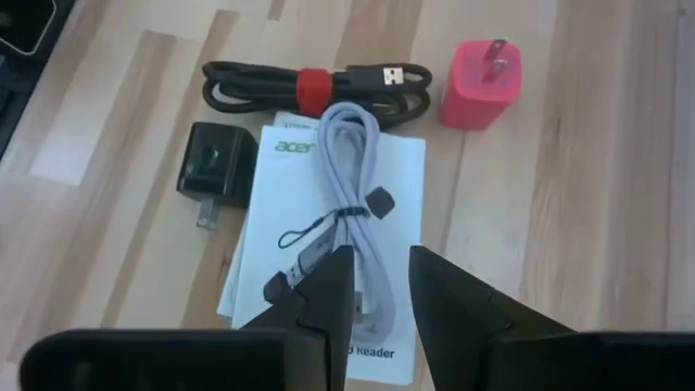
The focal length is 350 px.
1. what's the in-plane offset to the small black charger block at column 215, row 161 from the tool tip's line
Left by 7.9 cm, up by 1.0 cm
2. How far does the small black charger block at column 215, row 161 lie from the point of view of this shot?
18.0 cm
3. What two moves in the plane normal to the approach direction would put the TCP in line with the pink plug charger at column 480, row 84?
Right by 5.7 cm, up by 4.8 cm
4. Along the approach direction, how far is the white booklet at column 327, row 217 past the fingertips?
6.1 cm
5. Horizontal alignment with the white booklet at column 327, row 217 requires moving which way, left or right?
Left
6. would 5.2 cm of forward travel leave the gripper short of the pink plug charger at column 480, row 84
Yes
